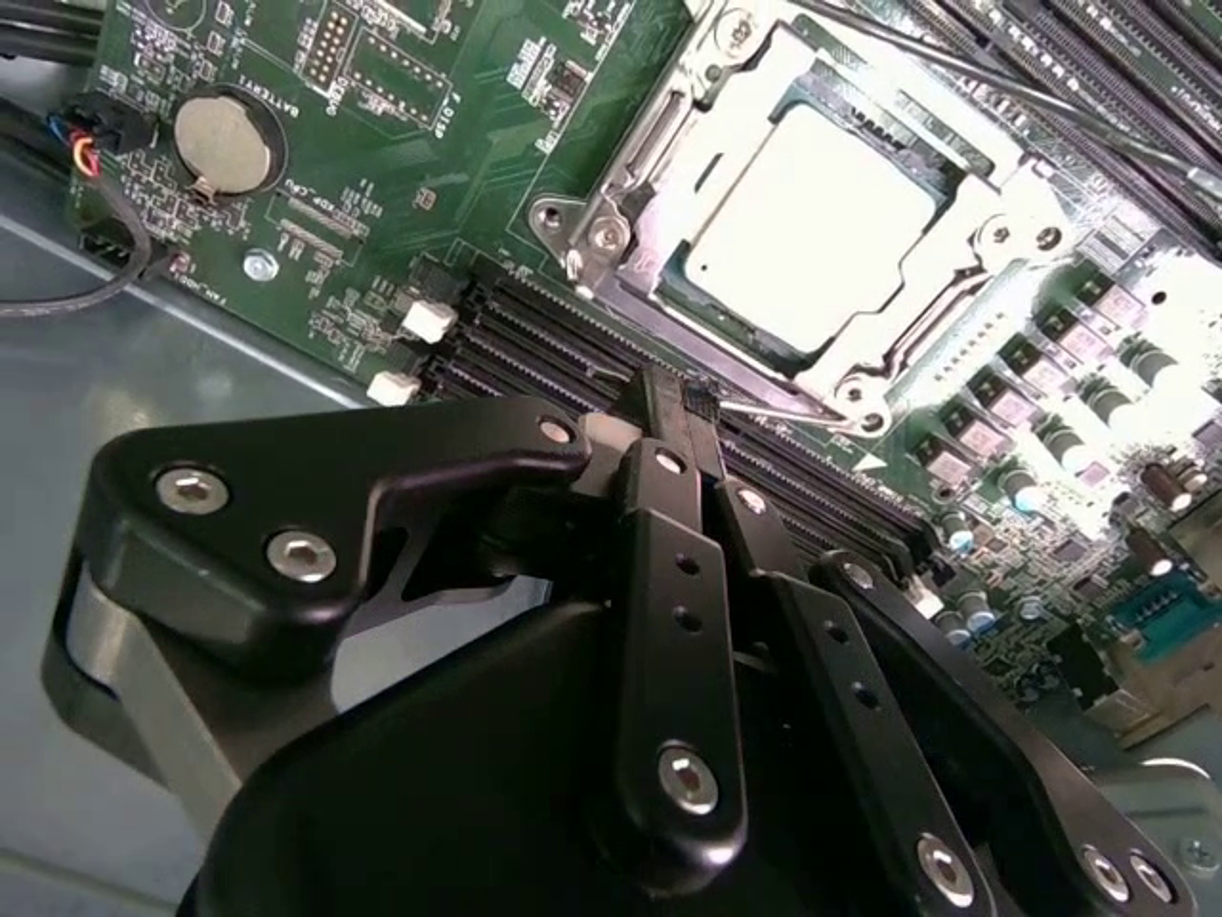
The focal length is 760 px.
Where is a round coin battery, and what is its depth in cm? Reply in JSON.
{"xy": [224, 144], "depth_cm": 15.7}
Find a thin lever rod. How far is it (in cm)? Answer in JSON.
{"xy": [772, 413], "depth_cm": 19.1}
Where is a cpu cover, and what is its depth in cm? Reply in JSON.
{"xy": [919, 325], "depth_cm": 17.2}
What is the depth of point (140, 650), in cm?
6.9
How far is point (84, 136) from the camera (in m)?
0.146
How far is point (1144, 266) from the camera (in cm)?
16.7
